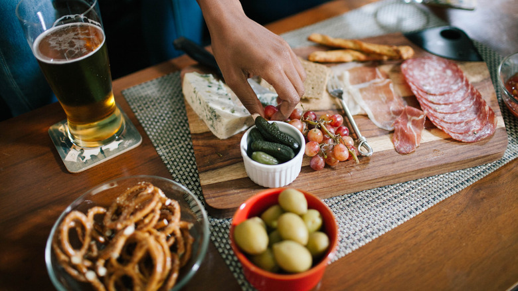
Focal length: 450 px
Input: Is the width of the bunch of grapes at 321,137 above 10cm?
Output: No
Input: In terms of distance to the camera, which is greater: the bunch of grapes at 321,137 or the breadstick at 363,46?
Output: The breadstick
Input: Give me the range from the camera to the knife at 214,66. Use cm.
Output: ~71.9cm
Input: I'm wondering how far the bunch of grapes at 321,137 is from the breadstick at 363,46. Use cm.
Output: ~24.4cm
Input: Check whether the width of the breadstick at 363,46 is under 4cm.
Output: Yes
